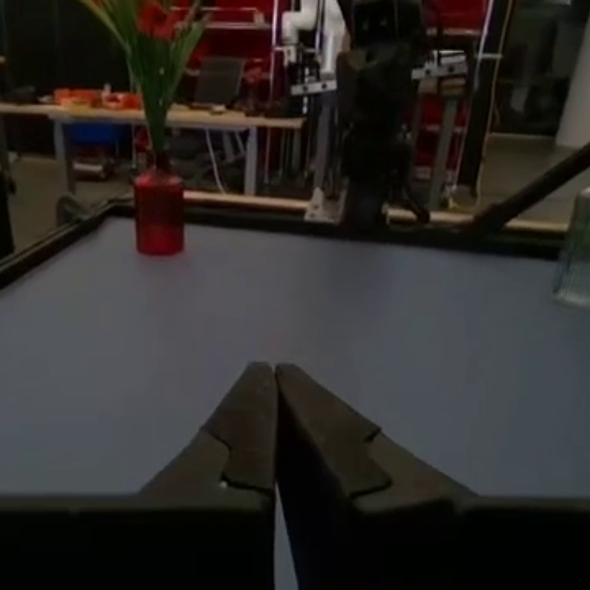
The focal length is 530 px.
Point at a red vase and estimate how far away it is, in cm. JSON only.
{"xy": [158, 186], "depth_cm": 61.7}
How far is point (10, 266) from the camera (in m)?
0.569
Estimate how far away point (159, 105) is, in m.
0.582
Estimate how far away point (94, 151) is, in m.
3.891
